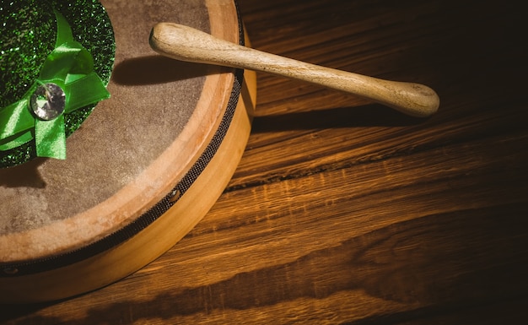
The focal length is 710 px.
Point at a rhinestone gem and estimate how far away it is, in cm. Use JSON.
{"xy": [48, 101], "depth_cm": 45.6}
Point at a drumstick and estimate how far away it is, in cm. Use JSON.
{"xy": [288, 68], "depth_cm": 48.0}
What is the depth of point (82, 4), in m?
0.49
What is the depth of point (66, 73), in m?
0.46
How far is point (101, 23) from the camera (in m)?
0.48
